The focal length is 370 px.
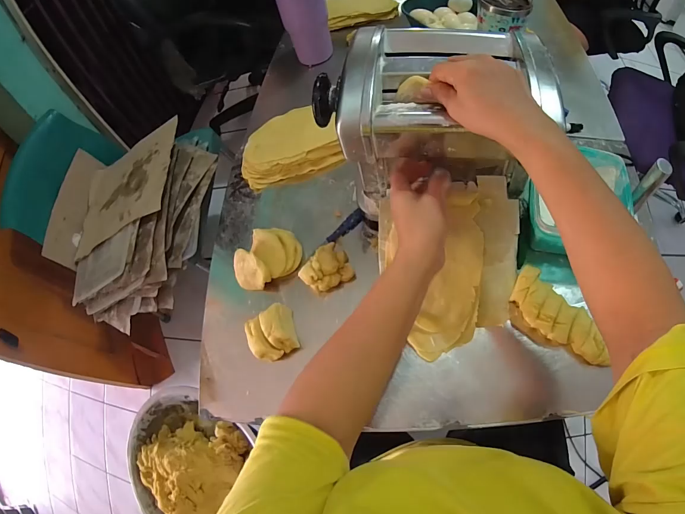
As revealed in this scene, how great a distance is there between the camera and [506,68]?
26.7cm

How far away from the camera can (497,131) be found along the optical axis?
267 millimetres

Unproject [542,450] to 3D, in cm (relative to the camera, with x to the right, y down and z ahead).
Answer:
(26.6, 27.5, 40.4)

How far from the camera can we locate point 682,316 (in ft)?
0.618

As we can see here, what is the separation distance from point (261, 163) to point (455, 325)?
375 millimetres

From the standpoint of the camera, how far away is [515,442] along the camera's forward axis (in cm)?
41.9

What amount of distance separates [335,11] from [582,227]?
2.415ft

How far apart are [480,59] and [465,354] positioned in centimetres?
33.6

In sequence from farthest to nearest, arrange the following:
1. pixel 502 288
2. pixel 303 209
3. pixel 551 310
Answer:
pixel 303 209
pixel 502 288
pixel 551 310

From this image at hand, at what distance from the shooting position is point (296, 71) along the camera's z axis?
69.9 centimetres

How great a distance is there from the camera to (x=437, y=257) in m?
0.352

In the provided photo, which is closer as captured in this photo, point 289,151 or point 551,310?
point 551,310

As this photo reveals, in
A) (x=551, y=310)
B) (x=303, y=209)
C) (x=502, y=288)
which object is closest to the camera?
(x=551, y=310)

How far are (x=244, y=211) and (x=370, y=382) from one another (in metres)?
0.353

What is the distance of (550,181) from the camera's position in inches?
9.74

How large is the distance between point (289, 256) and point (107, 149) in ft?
3.910

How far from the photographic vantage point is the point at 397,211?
1.213 feet

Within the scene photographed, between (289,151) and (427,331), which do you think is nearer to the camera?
(427,331)

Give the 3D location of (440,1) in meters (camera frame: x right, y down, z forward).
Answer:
(0.169, -0.547, 0.620)

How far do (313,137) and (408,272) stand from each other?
0.316 metres

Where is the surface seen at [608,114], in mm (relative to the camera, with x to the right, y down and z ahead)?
(478, -283, 516)

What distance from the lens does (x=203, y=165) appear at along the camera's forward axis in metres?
0.875
